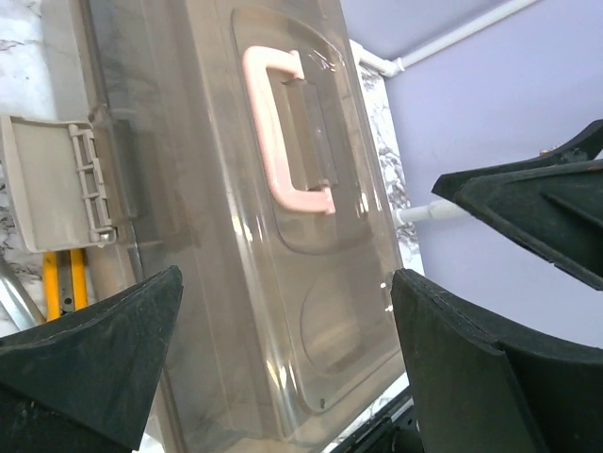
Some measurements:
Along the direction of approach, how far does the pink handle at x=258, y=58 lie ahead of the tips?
15.5 cm

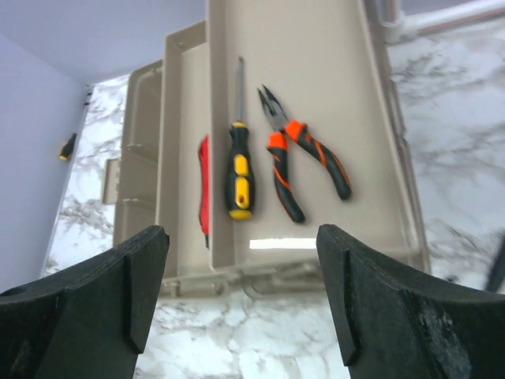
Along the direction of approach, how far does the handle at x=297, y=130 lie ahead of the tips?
15.7 cm

